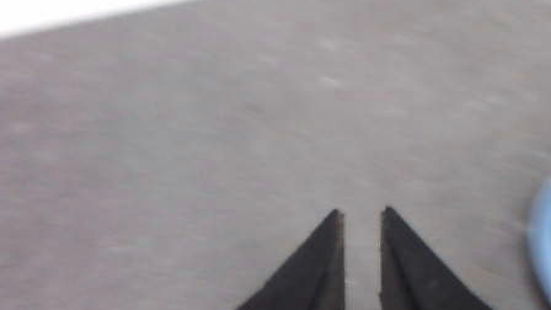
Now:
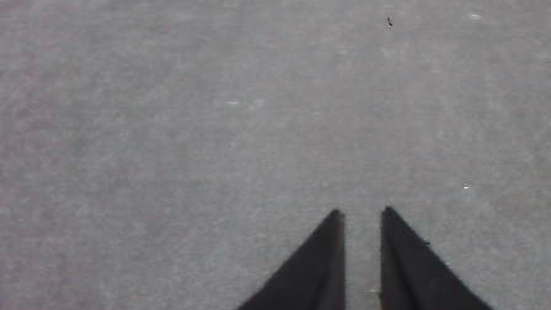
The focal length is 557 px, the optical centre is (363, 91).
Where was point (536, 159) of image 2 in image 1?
hidden
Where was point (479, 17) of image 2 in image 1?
[334, 85]
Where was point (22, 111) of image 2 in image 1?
out of view
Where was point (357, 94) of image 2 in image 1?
[232, 205]
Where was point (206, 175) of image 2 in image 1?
out of view
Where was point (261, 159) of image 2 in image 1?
[151, 308]
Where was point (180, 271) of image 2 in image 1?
out of view
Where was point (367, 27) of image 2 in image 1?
[232, 124]
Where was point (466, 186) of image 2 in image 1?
hidden
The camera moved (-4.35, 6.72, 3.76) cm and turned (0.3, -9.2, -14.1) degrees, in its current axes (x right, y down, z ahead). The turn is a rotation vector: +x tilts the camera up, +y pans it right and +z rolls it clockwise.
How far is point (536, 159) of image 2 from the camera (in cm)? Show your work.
In image 1: hidden, so can't triangulate
Estimated depth ≈ 33.3 cm
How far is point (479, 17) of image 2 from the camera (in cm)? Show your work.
In image 1: (334, 85)
Lens distortion: small
Corrected for the turn = (334, 85) rotated by (-0.3, 9.2, 14.1) degrees = (425, 92)
Shift in y = 92 - 17 = 75 px
Pixels from centre = 92 - 91 = 1 px
Depth = (focal length · move down - pixels from centre · move ahead) / shift = (557 · 6.72 - 1 · 3.76) / 75 = (3743.04 - 3.76) / 75 = 3739.28 / 75 = 49.9 cm
